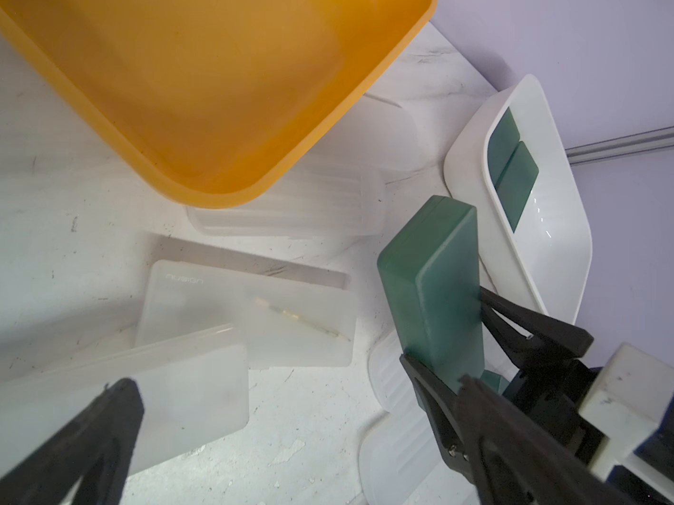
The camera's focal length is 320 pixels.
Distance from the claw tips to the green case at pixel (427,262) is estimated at 12.2 centimeters.
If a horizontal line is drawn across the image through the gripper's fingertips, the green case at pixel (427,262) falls above it.
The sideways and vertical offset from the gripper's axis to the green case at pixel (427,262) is 7.3 centimeters to the right and 2.1 centimeters down.
